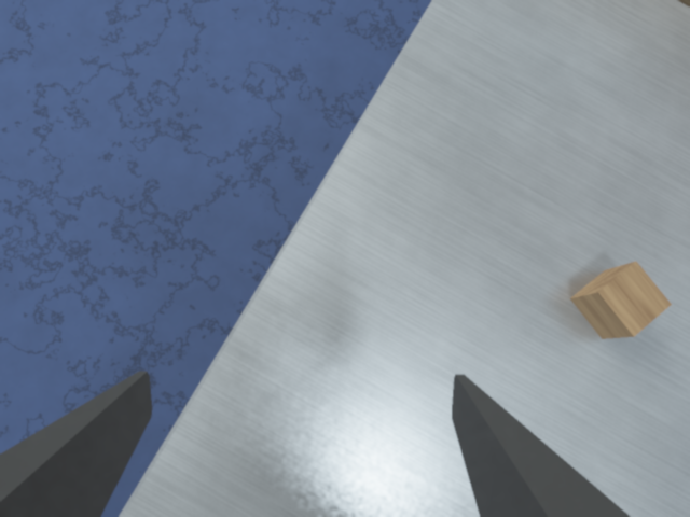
> Guess how far the block at (620, 302) is from the lens. Roughly is fine.
25 cm
> Guess how far the point at (173, 93) is from the lens. Roughly is fine.
115 cm
> Guess how far the point at (638, 165) is from the lens. Roughly is fine.
30 cm
> Guess how far the point at (150, 513) is from the lens. Roughly is fine.
24 cm
> Guess how far the point at (473, 514) is from the lens. Roughly is fine.
25 cm
> Guess how far the point at (14, 417) is from the lens. Roughly is fine.
99 cm
> Looking at this photo, what's the depth of the point at (91, 189)? Roughly is fine.
109 cm
